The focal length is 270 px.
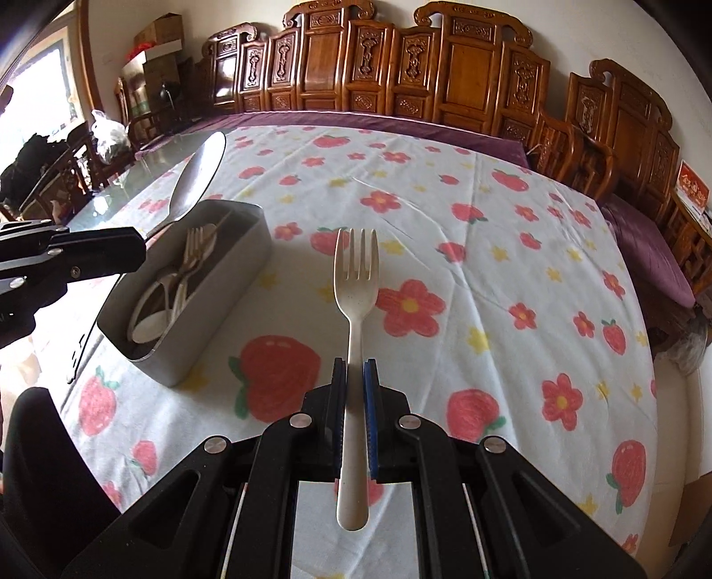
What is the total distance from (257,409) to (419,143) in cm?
58.5

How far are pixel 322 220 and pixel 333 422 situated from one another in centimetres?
30.1

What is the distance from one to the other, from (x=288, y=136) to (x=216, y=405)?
2.014 ft

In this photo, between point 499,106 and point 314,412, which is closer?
point 314,412

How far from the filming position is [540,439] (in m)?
0.172

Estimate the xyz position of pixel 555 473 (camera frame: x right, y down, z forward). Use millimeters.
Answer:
(171, 147, 151)

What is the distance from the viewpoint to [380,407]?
0.289 ft

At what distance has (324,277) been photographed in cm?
28.5

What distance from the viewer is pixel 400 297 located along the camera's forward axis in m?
0.267

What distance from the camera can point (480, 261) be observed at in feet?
0.975

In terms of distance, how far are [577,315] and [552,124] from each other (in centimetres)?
79.2

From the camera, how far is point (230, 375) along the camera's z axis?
217mm

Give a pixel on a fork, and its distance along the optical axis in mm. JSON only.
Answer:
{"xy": [356, 285], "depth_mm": 148}

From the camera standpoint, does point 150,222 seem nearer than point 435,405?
No

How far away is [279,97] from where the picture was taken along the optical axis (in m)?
1.158

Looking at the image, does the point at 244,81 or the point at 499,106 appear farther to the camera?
the point at 244,81

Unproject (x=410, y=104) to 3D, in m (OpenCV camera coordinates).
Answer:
(0.251, -0.875, 0.981)

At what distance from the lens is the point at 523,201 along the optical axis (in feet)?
1.274
